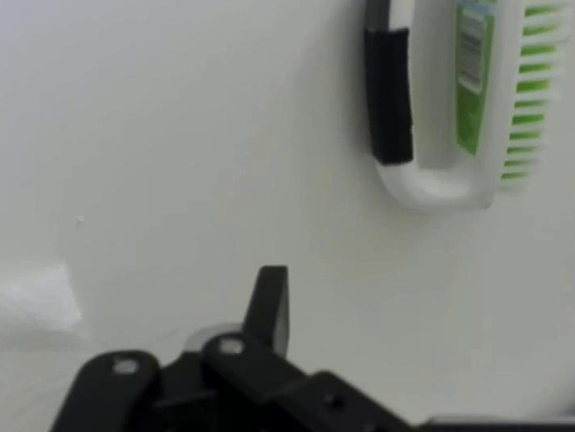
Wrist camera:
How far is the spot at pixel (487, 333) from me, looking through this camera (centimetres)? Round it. 30 cm
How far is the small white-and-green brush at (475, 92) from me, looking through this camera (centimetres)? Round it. 21 cm
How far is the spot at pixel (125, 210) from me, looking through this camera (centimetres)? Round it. 20 cm
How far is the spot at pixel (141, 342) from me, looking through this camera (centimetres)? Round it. 22 cm
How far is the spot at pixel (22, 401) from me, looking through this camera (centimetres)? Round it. 20 cm
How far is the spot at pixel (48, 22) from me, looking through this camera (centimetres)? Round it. 17 cm
